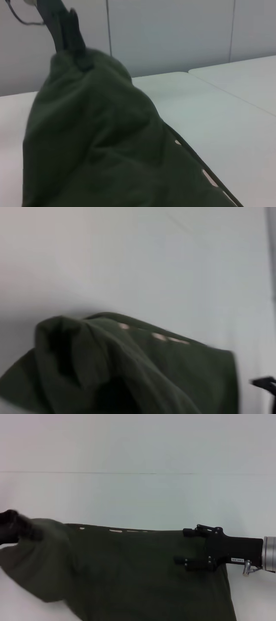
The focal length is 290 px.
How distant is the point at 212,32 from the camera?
0.886 m

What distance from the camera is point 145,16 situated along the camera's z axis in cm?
80.4

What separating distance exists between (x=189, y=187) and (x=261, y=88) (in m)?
0.431

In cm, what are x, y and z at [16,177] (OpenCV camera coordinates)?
(-16.5, 10.0, 40.5)

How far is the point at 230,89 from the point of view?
2.241 feet

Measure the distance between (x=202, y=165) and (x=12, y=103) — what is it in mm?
461

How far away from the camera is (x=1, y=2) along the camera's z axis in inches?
27.21

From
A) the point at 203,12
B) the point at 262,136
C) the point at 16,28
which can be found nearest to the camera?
the point at 262,136

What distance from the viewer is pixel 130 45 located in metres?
0.819

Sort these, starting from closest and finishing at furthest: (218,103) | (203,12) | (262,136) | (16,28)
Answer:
(262,136)
(218,103)
(16,28)
(203,12)

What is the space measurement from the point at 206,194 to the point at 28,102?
0.476 m

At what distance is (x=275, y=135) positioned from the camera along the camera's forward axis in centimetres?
47.1

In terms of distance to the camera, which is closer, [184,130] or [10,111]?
[184,130]

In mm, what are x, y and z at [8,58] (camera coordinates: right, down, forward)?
(-321, -113, 737)

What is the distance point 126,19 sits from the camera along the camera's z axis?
0.791 metres

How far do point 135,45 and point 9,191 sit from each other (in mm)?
548

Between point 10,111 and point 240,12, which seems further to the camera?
point 240,12

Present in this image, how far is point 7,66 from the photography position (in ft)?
2.441

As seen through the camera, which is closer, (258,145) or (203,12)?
(258,145)

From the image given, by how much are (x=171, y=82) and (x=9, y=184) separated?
0.474 metres

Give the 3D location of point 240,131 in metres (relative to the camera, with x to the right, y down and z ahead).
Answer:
(0.172, 0.047, 0.491)

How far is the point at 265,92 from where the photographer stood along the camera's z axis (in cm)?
65.3

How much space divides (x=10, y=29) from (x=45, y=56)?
101 millimetres
